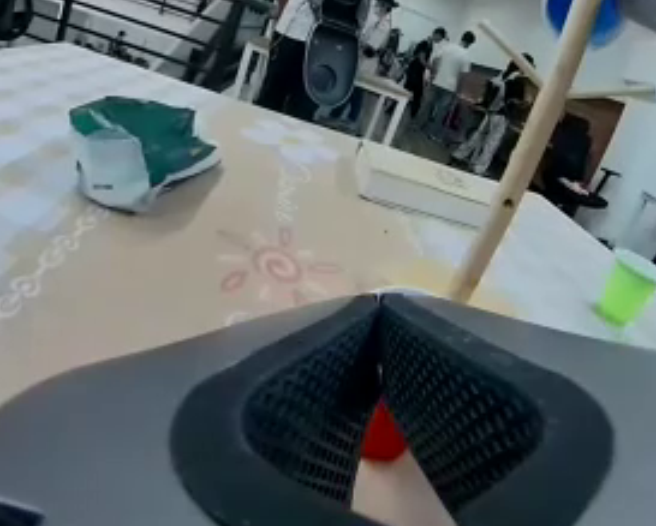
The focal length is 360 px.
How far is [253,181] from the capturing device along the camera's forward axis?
0.435 meters

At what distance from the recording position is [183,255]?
29.4 cm

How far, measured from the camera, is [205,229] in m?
0.331

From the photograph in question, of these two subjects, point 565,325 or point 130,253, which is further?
point 565,325

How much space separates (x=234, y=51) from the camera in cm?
237.8

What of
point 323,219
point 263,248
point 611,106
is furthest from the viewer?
point 611,106

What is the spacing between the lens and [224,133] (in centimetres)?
52.6

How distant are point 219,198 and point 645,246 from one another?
12.336 feet

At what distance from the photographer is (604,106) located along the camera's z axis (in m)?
2.977

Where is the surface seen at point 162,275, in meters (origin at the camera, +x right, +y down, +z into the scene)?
(-0.121, 0.014, 0.270)

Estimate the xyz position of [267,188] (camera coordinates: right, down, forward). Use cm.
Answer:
(-7.3, -8.6, 43.5)

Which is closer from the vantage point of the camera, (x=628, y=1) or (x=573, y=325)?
(x=628, y=1)

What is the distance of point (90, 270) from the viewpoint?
245 mm

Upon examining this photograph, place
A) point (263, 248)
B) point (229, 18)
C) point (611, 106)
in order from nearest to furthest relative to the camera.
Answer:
point (263, 248) < point (229, 18) < point (611, 106)

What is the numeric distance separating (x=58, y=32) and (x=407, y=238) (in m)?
3.222

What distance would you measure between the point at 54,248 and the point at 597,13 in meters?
0.430

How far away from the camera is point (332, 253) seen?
368mm

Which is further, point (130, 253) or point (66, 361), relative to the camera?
point (130, 253)

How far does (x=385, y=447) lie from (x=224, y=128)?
1.660 ft

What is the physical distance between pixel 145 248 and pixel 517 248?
1.571 ft

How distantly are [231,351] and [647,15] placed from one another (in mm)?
311

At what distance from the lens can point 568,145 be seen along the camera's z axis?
2.988 meters

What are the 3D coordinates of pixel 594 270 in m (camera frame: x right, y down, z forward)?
(0.424, 0.041, 0.521)
